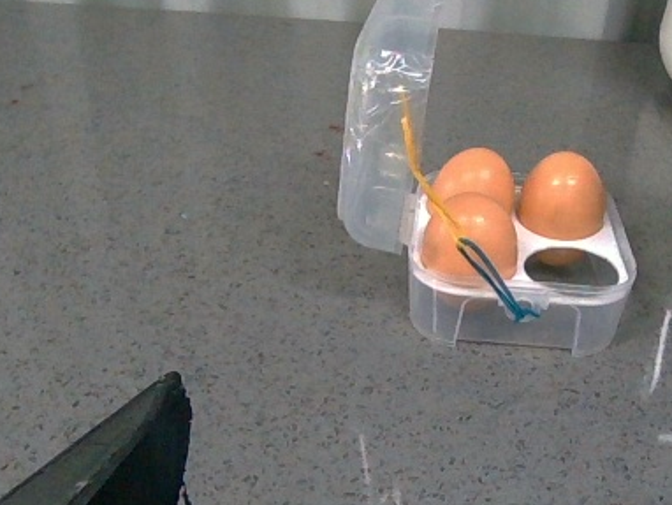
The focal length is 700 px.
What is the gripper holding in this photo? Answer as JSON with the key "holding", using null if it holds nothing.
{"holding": null}
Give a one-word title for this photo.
Eggs
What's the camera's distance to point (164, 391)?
9.7cm.
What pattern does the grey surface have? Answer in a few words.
Fine dark speckles
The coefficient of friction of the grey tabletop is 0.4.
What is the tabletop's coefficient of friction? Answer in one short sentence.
The tabletop's coefficient of friction is 0.4.
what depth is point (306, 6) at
75.9cm.
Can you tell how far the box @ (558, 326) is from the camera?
29.5cm.
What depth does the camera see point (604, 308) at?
28.9cm.
